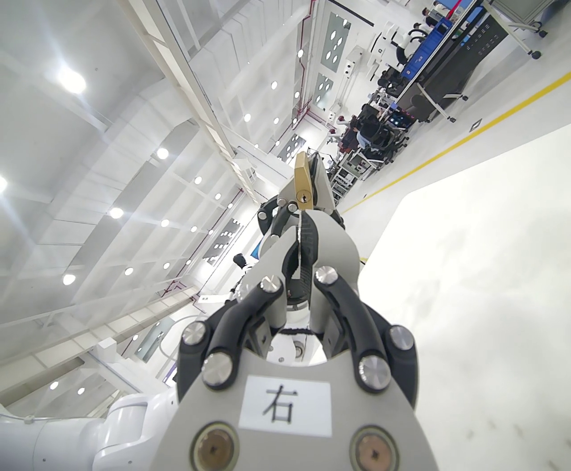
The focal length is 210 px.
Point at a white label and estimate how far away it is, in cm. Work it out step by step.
Pixel: (276, 404)
Opposite edges: (242, 401), (331, 410)
Span in pixels = sqrt((331 - 242)^2 + (410 - 401)^2) = 89 px
Physical span ≈ 2.5 cm
Depth = focal length * physical span / span in pixels = 210 * 2.5 / 89 = 5.9 cm
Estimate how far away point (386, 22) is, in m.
4.558
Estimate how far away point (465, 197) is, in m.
0.376
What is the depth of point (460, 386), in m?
0.206
